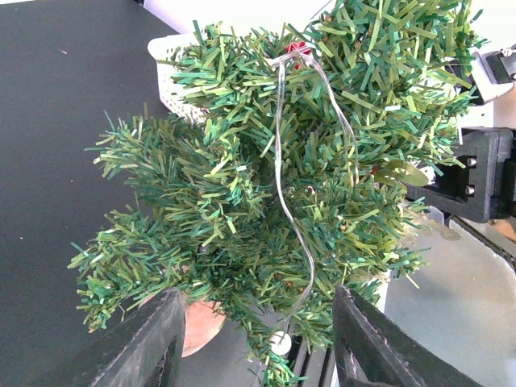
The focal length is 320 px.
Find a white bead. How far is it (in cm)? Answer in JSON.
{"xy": [280, 344], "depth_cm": 21.2}
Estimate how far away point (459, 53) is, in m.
0.134
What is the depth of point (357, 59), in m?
0.137
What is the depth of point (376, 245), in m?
0.152
